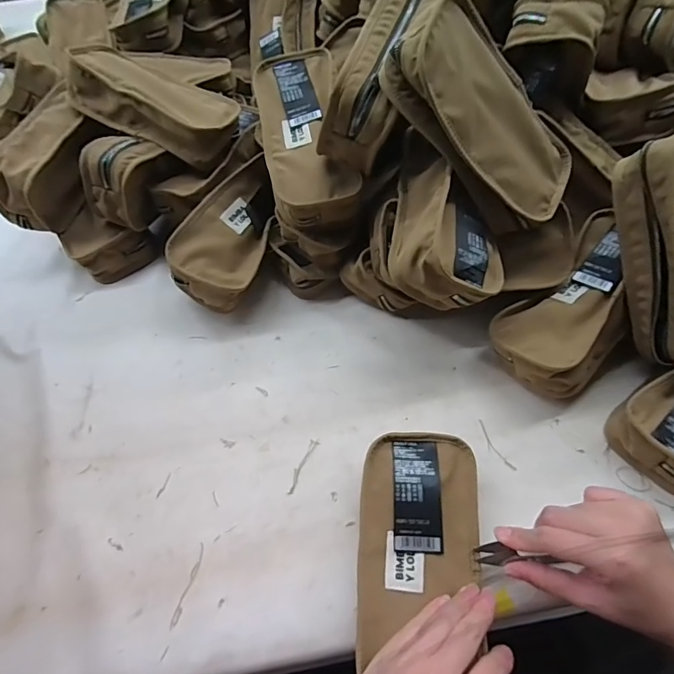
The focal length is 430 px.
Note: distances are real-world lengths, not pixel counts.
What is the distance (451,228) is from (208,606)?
14.28 inches

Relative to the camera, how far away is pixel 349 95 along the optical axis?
34.3 cm

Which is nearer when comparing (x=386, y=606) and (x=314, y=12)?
(x=386, y=606)

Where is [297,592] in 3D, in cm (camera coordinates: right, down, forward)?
(-3.2, 20.3, 34.5)

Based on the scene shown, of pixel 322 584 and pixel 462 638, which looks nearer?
pixel 462 638

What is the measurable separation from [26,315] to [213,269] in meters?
0.243

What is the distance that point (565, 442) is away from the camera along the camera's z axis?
0.399 m

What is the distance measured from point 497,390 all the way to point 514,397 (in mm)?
17

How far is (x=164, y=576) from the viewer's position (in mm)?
359

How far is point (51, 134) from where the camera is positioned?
1.558 feet

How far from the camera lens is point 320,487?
38.9 cm

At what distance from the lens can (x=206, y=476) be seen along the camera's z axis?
1.317 ft

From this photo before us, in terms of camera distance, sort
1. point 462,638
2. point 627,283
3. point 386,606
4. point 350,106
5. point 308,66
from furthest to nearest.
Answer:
point 308,66 → point 627,283 → point 350,106 → point 386,606 → point 462,638

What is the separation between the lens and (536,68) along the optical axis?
0.425m

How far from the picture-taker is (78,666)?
0.327 meters

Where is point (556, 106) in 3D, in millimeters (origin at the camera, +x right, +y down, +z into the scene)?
(224, -235, 443)

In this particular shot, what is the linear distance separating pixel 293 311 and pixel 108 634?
1.080 feet

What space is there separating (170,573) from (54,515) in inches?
4.89

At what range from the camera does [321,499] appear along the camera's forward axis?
1.257ft

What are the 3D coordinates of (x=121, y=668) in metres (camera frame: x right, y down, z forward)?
(-0.162, 0.249, 0.327)

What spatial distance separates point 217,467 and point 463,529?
0.728 ft

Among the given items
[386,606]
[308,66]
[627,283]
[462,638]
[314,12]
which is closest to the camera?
[462,638]

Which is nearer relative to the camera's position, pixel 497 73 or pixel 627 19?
pixel 497 73
